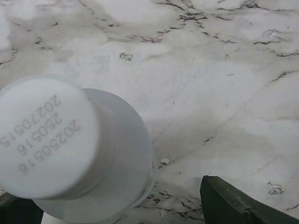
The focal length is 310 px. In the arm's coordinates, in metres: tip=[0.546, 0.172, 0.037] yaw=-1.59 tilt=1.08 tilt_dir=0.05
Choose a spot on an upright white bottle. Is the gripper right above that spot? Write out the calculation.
Upright white bottle: pixel (66, 150)
Spot straight below the gripper: (122, 182)
Offset right in the image ≈ 0.001 m
Offset up in the image ≈ 0.000 m
Image right, in the arm's axes = (cos(yaw), sin(yaw)) = (cos(-1.59), sin(-1.59)) = (-0.019, -1.000)
Image up, in the arm's axes = (-sin(yaw), cos(yaw)) = (1.000, -0.019)
Move = offset right * image right + offset up * image up = 0.001 * (-0.019, -1.000) + 0.000 * (1.000, -0.019) = (0.000, -0.001) m
Target = tip + move = (0.546, 0.172) + (0.000, -0.001) = (0.546, 0.171) m
Length of the move = sqrt(0.000^2 + (-0.001)^2) = 0.001 m
Lined up (within 0.02 m)? 0.001 < 0.02, so yes
